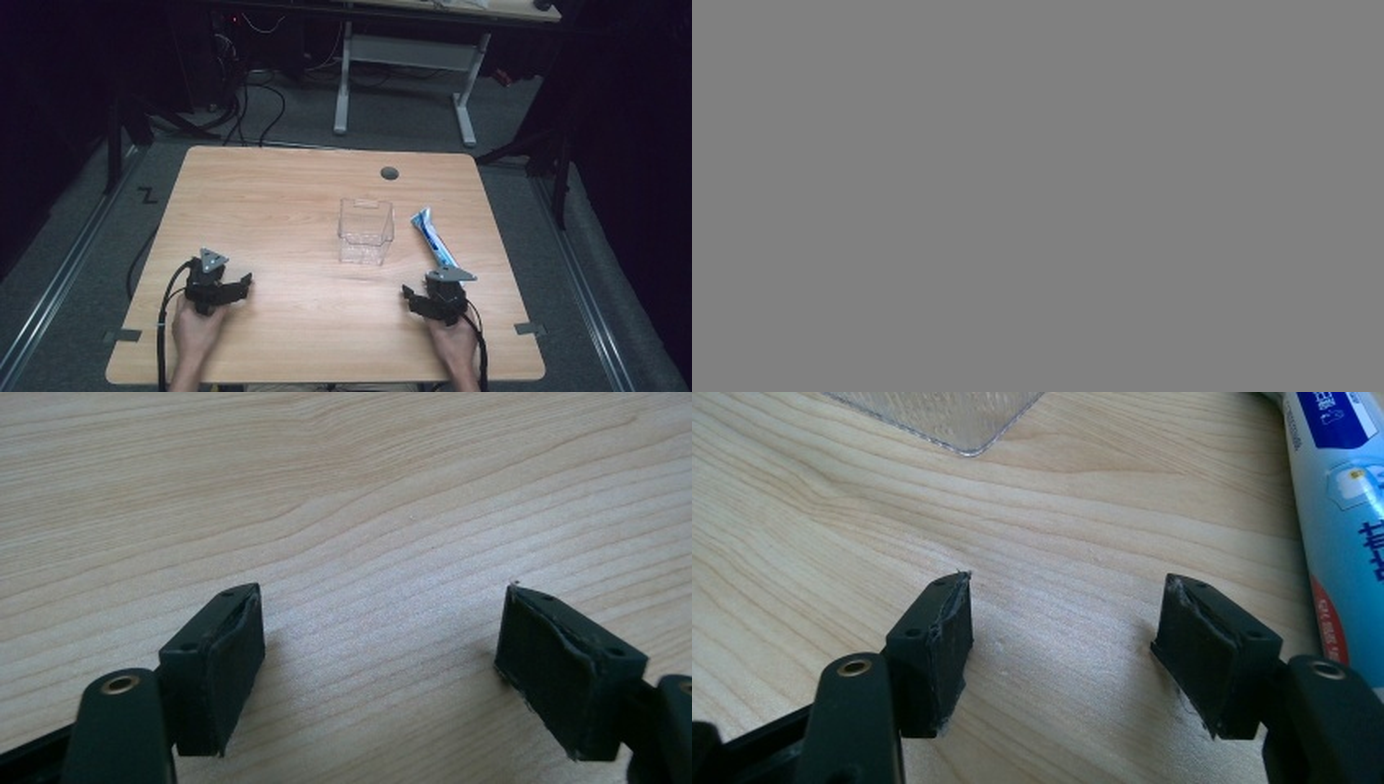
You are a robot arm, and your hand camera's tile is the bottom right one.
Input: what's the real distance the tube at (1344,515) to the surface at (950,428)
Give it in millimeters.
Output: 130 mm or so.
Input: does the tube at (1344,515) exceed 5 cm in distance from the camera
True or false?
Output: true
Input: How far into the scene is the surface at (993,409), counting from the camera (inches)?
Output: 5.5 in, roughly.
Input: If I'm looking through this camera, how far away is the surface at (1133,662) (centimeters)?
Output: It's about 10.5 cm away.
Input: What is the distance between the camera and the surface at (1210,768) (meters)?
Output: The surface at (1210,768) sits about 0.091 m away.
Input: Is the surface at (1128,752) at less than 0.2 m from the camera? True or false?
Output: true
